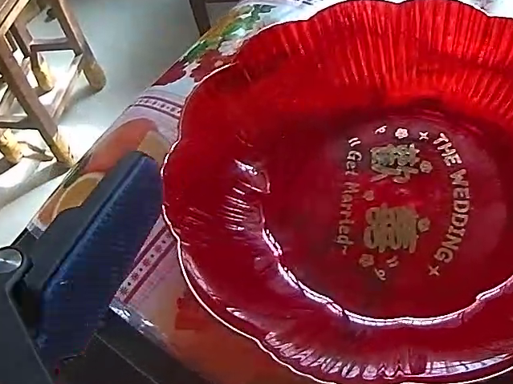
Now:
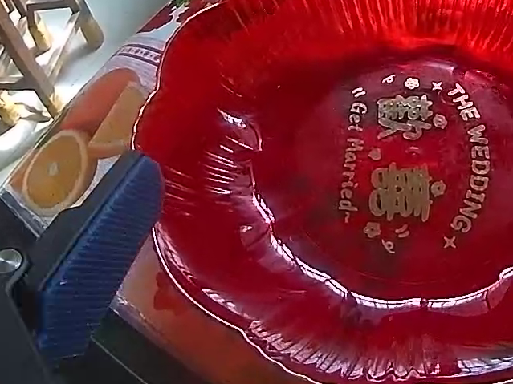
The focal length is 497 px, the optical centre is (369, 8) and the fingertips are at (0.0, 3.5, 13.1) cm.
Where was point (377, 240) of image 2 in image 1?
[370, 269]
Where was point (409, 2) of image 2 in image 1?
[399, 62]
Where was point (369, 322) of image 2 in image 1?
[364, 336]
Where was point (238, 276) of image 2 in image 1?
[254, 298]
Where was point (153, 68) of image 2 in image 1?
[172, 120]
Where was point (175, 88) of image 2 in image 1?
[194, 139]
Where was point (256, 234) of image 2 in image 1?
[266, 263]
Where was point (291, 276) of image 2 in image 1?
[298, 298]
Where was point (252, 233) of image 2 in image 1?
[263, 262]
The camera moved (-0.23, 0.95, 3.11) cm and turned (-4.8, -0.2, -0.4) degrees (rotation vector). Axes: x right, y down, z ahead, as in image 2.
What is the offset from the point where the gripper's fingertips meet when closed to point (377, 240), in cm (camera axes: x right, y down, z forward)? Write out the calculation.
Same point in image 1: (370, 269)
Lens distortion: too large to triangulate
Estimated depth ≈ 17.0 cm
Right of the camera ≈ 0.3 cm
Down from the camera ≈ 8.6 cm
From the fingertips = (right, down, depth) - fingertips = (0.3, 8.6, 17.0) - (0.0, 3.5, 13.1) = (0.3, 5.1, 3.9) cm
Is that point where the fingertips would close? no
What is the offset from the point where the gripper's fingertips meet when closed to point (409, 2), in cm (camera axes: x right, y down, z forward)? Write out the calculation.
Same point in image 1: (399, 62)
Lens distortion: small
With the camera's turn undone = (399, 62) rotated by (4.8, 0.2, 0.4) degrees = (400, 20)
Parallax in y = 20 - 2 = 18 px
Pixels from centre = 20 - 8 = 12 px
Depth = (focal length × move down - pixels from centre × move ahead) / parallax = (497 × 0.95 - 12 × 3.11) / 18 = (472.15 - 37.32) / 18 = 434.83 / 18 = 24.2 cm
Right of the camera = (x - centre x) × depth / focal length = (409 - 369) × 24.2 / 497 = 1.9 cm
Down from the camera = (y - centre y) × depth / focal length = (2 - 8) × 24.2 / 497 = -0.3 cm
From the fingertips = (right, down, depth) - fingertips = (1.9, -0.3, 24.2) - (0.0, 3.5, 13.1) = (1.9, -3.8, 11.1) cm
Is that point where the fingertips would close? no
